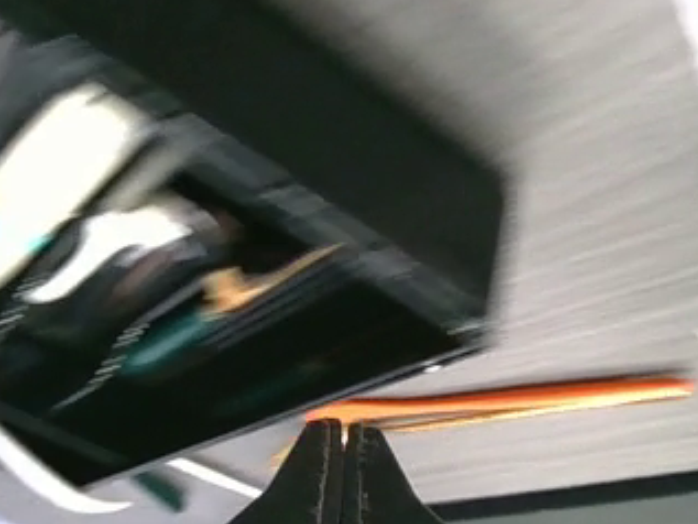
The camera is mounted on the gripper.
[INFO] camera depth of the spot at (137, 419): 16 in.
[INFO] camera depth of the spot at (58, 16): 7 in.
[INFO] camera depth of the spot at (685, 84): 8 in.
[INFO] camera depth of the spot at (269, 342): 14 in.
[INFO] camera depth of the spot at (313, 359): 14 in.
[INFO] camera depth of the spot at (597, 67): 8 in.
